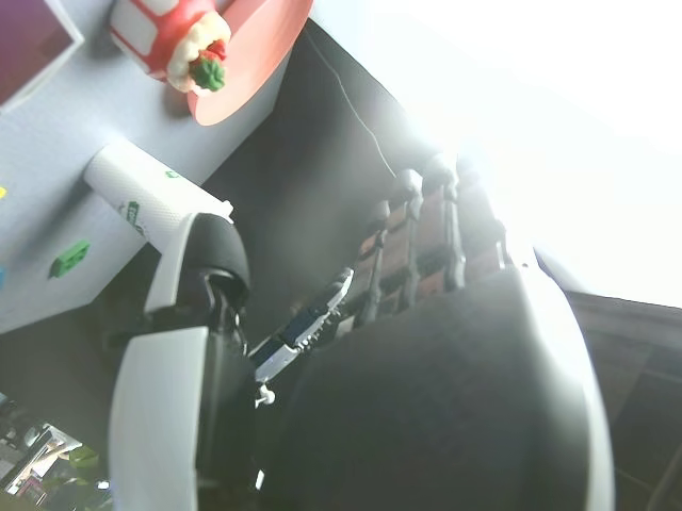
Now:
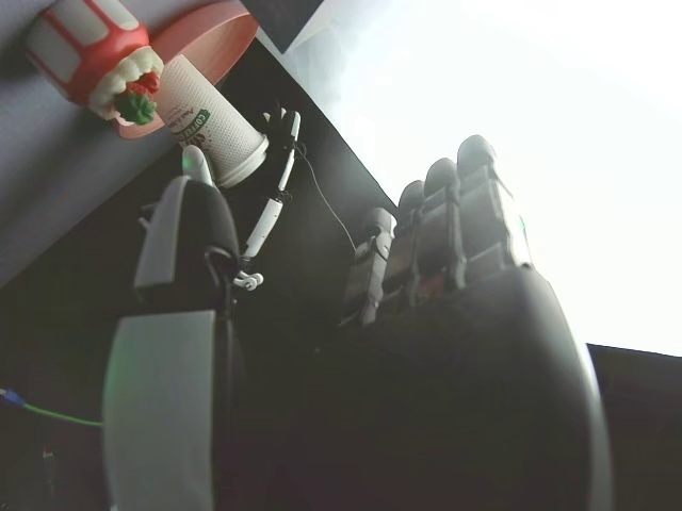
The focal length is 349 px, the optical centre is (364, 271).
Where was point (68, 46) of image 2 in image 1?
[145, 18]
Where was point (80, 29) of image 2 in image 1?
[154, 0]
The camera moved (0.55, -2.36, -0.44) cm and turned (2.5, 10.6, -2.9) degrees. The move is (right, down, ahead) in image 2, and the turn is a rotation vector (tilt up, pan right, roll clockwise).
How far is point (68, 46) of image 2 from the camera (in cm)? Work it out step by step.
Match in image 1: (145, 18)
Lens distortion: too large to triangulate
Estimated depth ≈ 18.1 cm
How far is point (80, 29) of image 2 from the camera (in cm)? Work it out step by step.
Match in image 1: (154, 0)
Lens distortion: too large to triangulate
Estimated depth ≈ 18.0 cm
